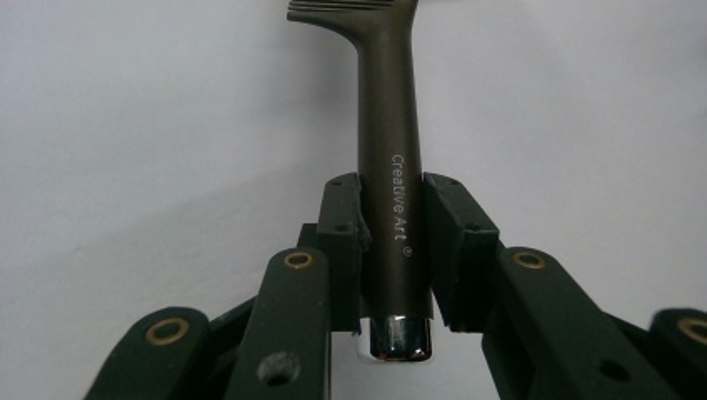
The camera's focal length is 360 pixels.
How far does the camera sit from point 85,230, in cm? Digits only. 12.1
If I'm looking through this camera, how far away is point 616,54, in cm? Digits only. 27.2
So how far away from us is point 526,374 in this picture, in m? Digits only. 0.064
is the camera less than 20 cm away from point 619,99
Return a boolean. false
